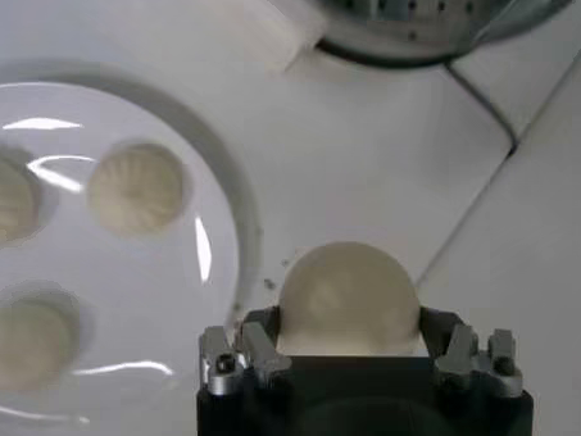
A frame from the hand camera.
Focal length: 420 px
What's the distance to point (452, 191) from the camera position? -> From the viewpoint of this photo, point (452, 191) is 20.3 inches away.
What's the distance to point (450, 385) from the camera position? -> From the viewpoint of this photo, point (450, 385) is 5.7 inches away.
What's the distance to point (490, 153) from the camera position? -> From the viewpoint of this photo, point (490, 153) is 20.3 inches away.
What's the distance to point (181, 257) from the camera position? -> From the viewpoint of this photo, point (181, 257) is 17.9 inches away.
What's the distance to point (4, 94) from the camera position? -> From the viewpoint of this photo, point (4, 94) is 15.2 inches away.
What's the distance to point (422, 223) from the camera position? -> From the viewpoint of this photo, point (422, 223) is 20.3 inches away.
